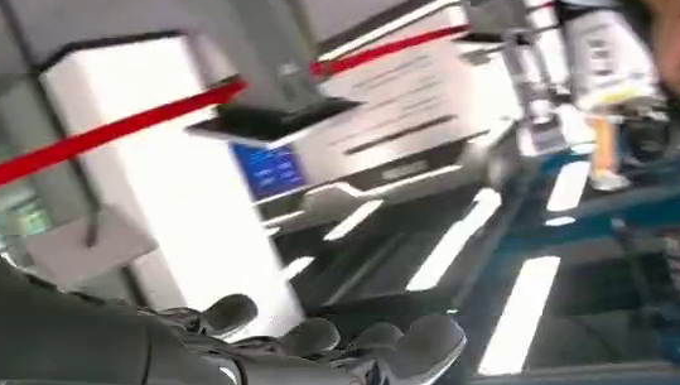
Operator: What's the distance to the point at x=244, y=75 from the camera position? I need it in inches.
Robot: It's about 63.1 inches away.
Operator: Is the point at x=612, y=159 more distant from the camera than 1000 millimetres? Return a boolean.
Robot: true
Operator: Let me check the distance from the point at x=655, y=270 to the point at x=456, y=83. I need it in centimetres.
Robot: 313.8 centimetres
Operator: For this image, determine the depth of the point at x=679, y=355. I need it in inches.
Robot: Close to 84.7 inches.
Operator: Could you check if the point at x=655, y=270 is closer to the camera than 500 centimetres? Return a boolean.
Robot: true
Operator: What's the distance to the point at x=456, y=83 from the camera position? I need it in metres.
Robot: Approximately 5.078 metres.
